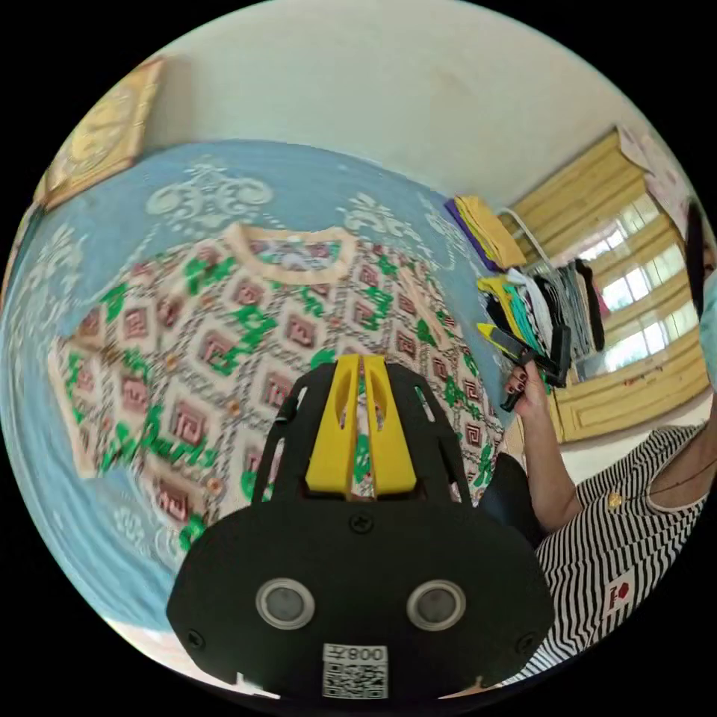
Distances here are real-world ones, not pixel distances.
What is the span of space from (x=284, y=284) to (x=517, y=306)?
65.5 cm

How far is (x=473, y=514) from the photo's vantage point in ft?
0.150

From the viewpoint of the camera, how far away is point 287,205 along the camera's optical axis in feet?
1.079

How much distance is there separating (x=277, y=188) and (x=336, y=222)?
15.7 cm

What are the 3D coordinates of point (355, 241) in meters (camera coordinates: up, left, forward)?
(0.237, 0.010, 0.365)

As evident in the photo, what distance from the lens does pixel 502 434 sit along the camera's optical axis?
396 millimetres

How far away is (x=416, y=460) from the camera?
0.222ft

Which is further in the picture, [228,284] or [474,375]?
[474,375]

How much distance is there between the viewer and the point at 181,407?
0.557 ft

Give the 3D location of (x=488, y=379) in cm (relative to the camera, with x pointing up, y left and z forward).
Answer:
(-3.6, -31.1, 45.6)

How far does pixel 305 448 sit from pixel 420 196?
0.994 metres

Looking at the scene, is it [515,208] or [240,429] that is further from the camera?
[515,208]

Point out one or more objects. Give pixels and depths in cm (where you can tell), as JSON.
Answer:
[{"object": "blue bedspread", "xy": [89, 224]}, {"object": "patterned t-shirt", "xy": [224, 336], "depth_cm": 21.6}]

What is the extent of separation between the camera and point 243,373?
21.7cm

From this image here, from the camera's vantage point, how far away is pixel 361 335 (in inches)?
12.26

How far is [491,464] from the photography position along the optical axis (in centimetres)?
35.2

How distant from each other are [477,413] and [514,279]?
460mm

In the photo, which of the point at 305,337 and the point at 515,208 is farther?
the point at 515,208
